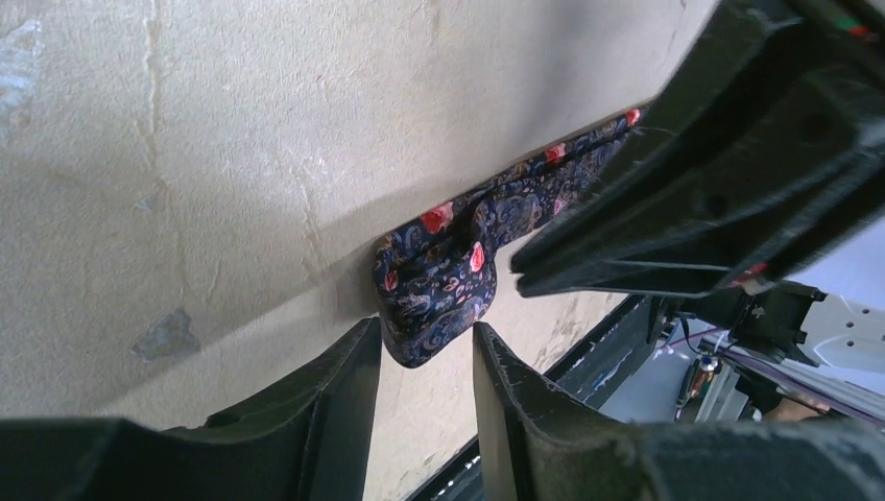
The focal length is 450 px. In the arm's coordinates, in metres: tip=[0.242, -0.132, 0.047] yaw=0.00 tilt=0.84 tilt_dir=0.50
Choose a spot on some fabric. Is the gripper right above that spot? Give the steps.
Fabric: pixel (434, 273)
Going straight down, the gripper lands at: (415, 319)
Error right in the image ≈ 0.012 m
Error up in the image ≈ 0.012 m
Image right, in the arm's axes = (cos(yaw), sin(yaw)) = (cos(0.00), sin(0.00)) = (1.000, 0.000)
Image up, in the arm's axes = (-sin(yaw), cos(yaw)) = (0.000, 1.000)
Move = error right × image right + error up × image up = 0.012 × (1.000, 0.000) + 0.012 × (0.000, 1.000) = (0.012, 0.012) m
Goal = tip + move = (0.242, -0.132) + (0.012, 0.012) = (0.254, -0.120) m
Distance to move = √(0.012² + 0.012²) = 0.017 m
Lined up (within 0.02 m)? 0.017 < 0.02, so yes
